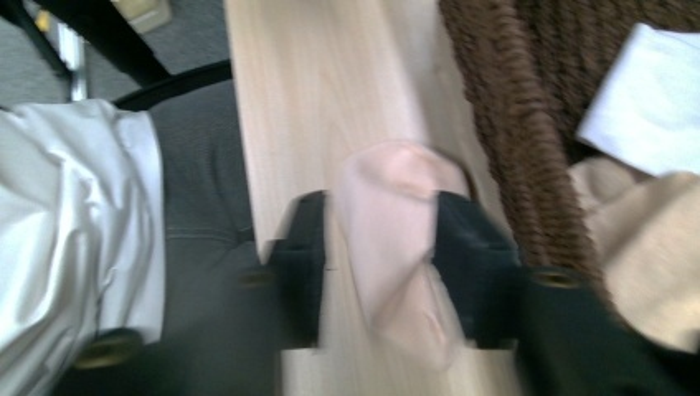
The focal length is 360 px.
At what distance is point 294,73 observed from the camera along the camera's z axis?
273 millimetres

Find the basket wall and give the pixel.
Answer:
[510,131]

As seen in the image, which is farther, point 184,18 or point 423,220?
point 184,18

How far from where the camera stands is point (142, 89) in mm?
517

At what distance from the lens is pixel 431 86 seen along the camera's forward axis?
246 mm

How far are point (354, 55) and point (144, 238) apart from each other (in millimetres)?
241

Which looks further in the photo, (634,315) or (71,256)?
(71,256)

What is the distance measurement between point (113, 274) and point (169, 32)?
113.1cm

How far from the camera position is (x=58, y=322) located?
0.263 metres

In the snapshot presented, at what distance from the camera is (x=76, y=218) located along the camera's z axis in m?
0.273

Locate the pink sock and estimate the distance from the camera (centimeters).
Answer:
(388,240), 23.2 centimeters

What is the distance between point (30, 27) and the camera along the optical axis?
3.886 feet

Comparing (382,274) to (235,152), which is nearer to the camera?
(382,274)

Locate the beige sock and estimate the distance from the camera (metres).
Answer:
(652,248), 0.157 metres

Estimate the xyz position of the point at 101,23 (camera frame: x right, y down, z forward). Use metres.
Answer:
(-0.306, -0.214, 0.439)

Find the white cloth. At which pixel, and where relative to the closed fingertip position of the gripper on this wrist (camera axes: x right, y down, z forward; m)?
(647,99), offset (0.157, -0.061, 0.086)

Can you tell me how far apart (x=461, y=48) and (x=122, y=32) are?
456 mm

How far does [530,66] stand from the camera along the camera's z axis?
120 mm

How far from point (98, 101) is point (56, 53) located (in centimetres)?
117.0

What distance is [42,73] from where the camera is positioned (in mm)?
1274

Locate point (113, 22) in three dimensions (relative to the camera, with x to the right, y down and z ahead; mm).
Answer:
(-298, -221, 449)
